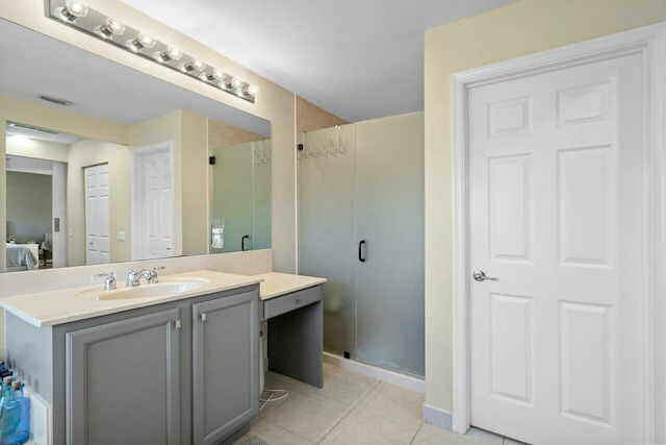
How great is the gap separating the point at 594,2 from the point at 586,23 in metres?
0.10

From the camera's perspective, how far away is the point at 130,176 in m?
1.85

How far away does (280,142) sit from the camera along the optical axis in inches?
111

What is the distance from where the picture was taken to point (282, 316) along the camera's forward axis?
8.62 ft

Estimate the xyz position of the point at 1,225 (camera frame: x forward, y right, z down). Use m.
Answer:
(1.43, -1.46, 0.01)

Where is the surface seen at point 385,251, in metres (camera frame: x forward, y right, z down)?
(2.56, 0.41, 0.23)

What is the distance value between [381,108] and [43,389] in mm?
3239

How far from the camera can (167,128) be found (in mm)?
2002

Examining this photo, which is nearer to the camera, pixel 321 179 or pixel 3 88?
pixel 3 88

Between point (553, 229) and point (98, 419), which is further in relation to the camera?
point (553, 229)

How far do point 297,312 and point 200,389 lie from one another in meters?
1.04

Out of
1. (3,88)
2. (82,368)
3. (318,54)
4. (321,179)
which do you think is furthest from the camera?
(321,179)

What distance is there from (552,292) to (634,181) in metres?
0.64

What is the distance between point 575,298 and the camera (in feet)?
5.45

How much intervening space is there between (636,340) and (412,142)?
1.68 metres

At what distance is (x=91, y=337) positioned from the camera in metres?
1.20

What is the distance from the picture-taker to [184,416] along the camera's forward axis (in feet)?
4.95

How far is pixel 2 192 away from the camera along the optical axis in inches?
56.2

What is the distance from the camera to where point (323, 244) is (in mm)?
2867

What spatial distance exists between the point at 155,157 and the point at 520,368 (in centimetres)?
241

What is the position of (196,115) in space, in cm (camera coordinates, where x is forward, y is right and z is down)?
(218, -92, -72)

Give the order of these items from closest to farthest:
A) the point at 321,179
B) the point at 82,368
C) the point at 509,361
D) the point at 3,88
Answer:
1. the point at 82,368
2. the point at 3,88
3. the point at 509,361
4. the point at 321,179
